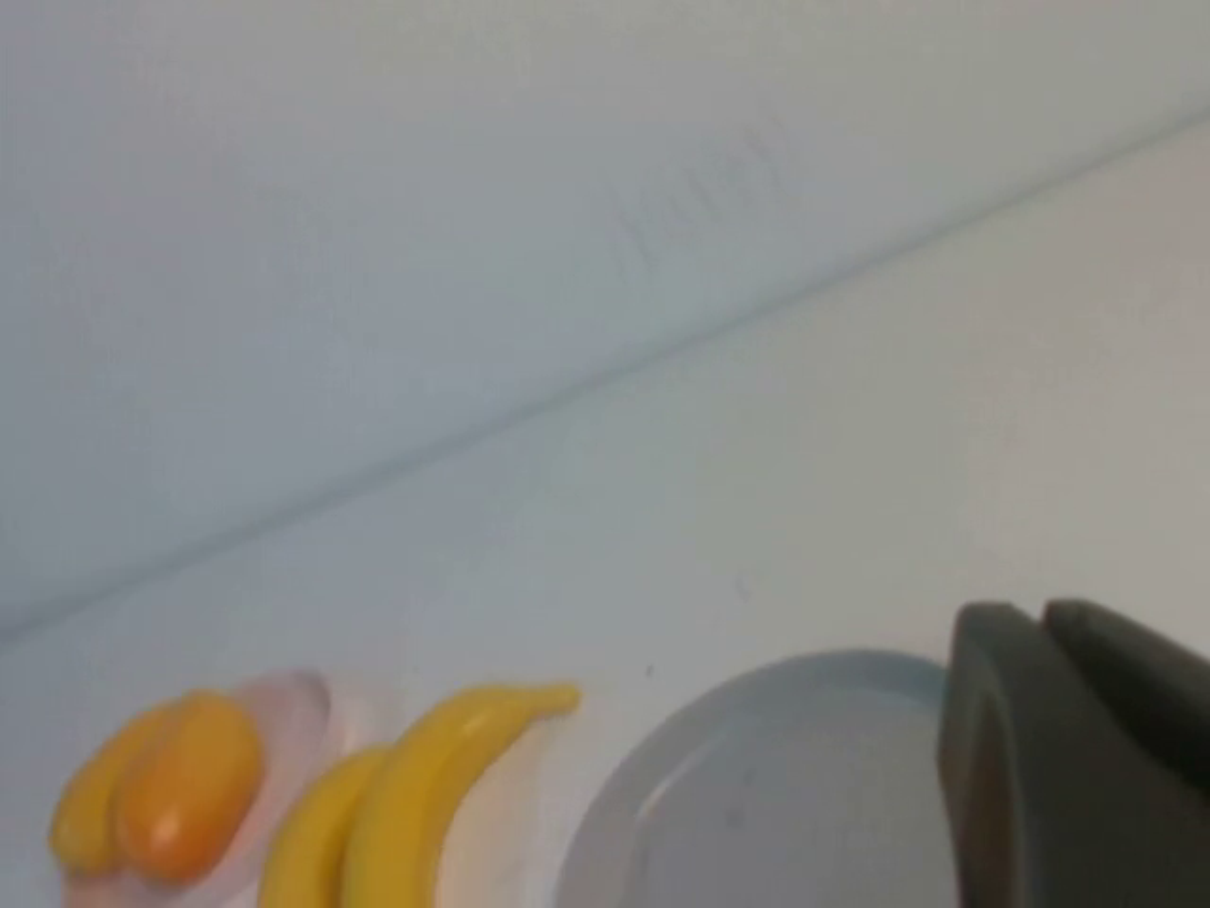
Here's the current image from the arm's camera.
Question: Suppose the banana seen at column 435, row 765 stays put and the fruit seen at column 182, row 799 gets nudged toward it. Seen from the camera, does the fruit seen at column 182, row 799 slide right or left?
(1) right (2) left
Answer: (1) right

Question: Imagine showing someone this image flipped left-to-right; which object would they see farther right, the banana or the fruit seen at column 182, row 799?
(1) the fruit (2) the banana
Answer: (1) the fruit

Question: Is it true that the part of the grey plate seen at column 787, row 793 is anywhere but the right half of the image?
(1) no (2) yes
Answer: (1) no

